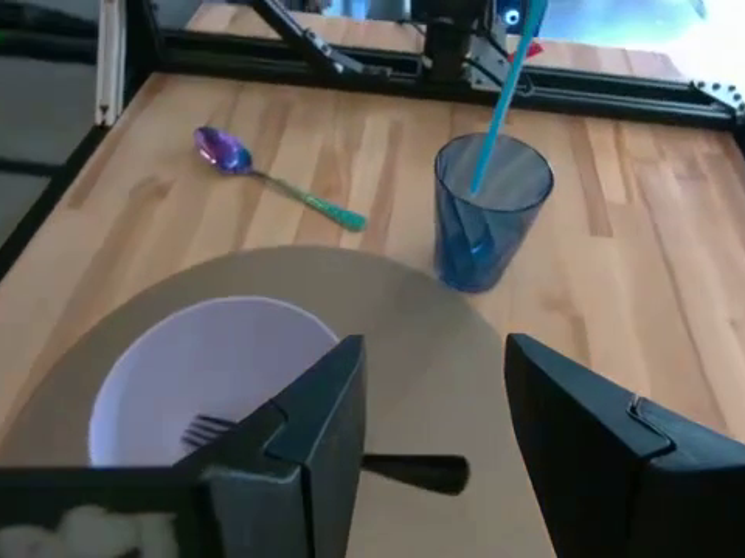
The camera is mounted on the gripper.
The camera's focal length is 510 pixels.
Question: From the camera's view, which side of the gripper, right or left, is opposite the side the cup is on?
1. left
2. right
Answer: 1

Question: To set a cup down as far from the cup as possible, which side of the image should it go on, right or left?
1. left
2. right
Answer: 1

